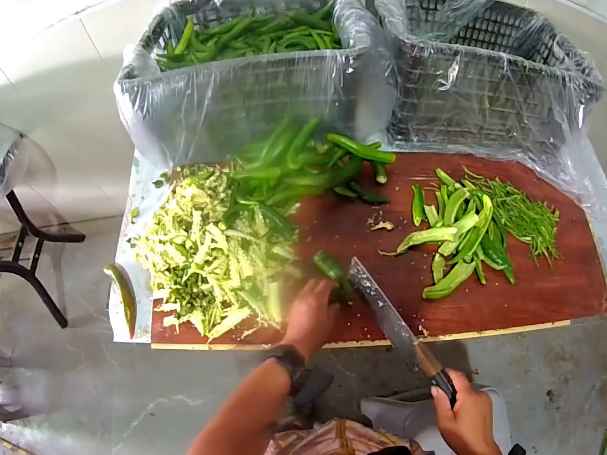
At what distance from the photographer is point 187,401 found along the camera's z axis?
1149mm

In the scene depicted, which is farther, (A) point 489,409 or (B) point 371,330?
(B) point 371,330

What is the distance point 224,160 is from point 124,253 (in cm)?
29.0

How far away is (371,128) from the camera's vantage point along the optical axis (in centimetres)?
74.2

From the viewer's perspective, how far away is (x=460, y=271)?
578 mm

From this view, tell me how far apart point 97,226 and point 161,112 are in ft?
4.316

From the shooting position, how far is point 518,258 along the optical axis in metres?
0.595

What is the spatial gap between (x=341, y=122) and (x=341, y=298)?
1.104 ft

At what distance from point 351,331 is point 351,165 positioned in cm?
31.5

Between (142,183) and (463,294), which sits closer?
(463,294)

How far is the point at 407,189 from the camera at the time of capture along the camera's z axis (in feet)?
2.213

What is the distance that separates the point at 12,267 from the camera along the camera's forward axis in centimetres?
104.4

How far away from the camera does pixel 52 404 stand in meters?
1.095

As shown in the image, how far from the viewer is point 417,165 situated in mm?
709

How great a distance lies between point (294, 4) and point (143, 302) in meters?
0.768

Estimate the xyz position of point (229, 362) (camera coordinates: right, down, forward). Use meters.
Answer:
(-0.284, 0.512, 1.208)

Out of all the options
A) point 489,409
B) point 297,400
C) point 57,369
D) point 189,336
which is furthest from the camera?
point 57,369

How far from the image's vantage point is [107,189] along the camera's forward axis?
134.5 cm

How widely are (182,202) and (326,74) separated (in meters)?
0.341

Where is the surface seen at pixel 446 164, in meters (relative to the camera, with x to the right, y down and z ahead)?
(0.316, -0.149, 0.704)

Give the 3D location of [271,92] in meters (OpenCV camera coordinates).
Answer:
(-0.055, -0.242, 0.573)

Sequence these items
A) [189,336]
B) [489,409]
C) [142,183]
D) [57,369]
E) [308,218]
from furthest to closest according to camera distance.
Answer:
1. [57,369]
2. [142,183]
3. [308,218]
4. [189,336]
5. [489,409]
